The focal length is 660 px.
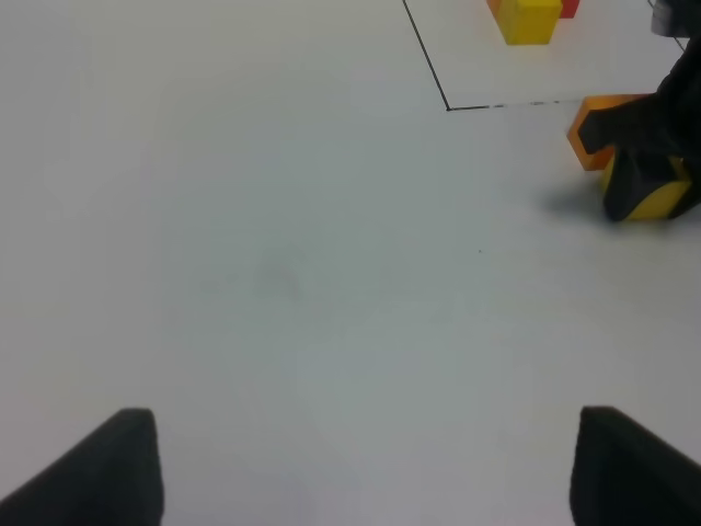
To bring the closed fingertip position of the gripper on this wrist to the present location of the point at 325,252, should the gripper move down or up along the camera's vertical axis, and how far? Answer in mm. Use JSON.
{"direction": "up", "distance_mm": 40}

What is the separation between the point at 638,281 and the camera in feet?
1.47

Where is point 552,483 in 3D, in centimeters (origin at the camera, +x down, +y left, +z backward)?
(11.5, -10.4, -35.7)

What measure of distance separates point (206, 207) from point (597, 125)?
0.26m

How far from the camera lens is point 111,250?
42.6 centimetres

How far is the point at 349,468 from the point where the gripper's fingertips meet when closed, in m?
0.24

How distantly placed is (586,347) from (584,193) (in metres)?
0.14

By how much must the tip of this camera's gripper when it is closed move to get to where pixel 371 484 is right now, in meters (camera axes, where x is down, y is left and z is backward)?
(0.083, -0.005, -0.224)

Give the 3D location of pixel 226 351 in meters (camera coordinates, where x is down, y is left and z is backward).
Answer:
(0.049, 0.076, -0.388)

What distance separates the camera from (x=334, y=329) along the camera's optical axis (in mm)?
404

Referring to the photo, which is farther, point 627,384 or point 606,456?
point 627,384

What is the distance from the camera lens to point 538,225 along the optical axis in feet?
1.55

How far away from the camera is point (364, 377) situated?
38.6 cm

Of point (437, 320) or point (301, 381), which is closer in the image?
point (301, 381)

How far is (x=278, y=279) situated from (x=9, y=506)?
331mm

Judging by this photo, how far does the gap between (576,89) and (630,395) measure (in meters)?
0.29

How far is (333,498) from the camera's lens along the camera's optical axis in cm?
34.2

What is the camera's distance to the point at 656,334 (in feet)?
1.38

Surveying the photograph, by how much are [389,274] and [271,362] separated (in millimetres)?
99

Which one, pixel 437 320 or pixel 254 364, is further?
pixel 437 320

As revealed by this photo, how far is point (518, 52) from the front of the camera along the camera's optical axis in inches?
23.50

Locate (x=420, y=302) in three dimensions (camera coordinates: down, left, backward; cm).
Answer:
(2.3, -4.0, -42.1)

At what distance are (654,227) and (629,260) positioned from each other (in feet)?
0.14

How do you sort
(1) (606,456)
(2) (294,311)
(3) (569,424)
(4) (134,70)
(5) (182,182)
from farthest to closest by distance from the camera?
(4) (134,70) → (5) (182,182) → (2) (294,311) → (3) (569,424) → (1) (606,456)

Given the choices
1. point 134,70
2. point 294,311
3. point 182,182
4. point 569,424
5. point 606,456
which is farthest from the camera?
point 134,70

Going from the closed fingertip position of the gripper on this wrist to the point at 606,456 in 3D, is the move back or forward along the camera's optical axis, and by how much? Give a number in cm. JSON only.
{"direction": "back", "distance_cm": 1.8}

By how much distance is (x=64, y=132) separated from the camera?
1.595 feet
